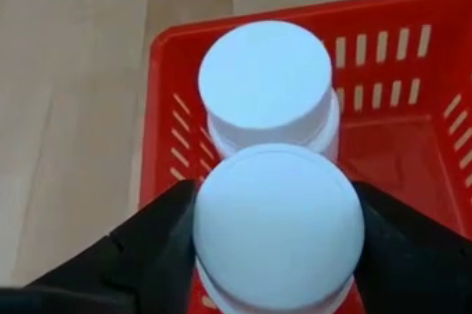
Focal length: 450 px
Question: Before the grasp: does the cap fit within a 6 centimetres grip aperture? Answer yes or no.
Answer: Yes

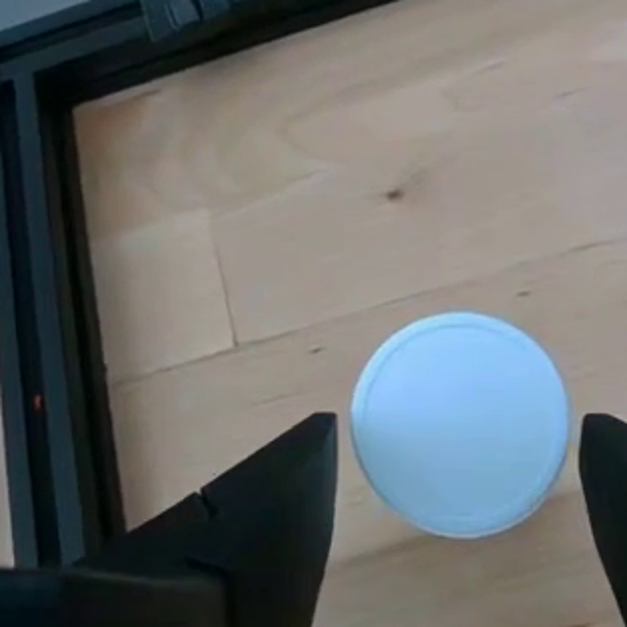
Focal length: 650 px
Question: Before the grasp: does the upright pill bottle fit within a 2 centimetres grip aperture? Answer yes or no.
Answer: No

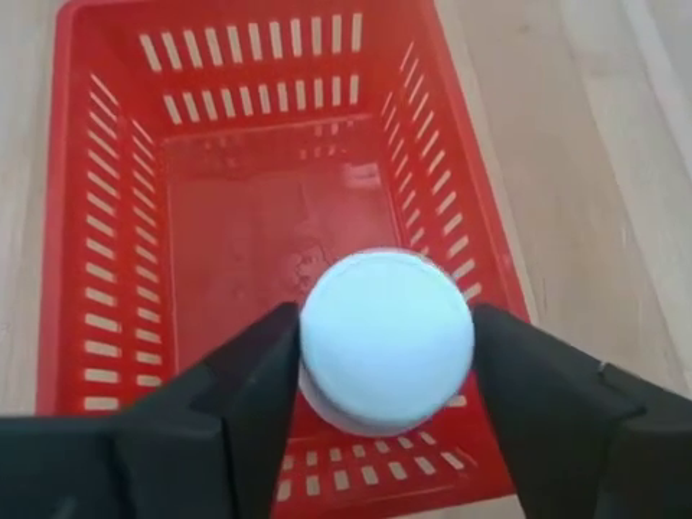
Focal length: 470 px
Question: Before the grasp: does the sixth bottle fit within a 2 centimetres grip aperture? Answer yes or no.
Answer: No

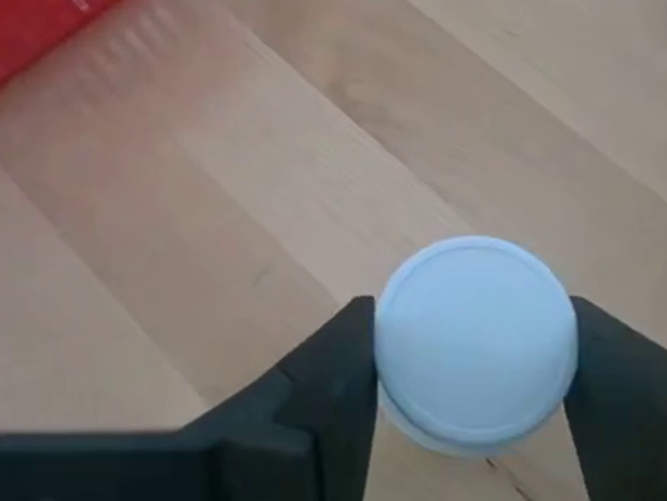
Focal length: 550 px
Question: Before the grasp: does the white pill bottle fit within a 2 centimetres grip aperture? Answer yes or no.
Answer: No

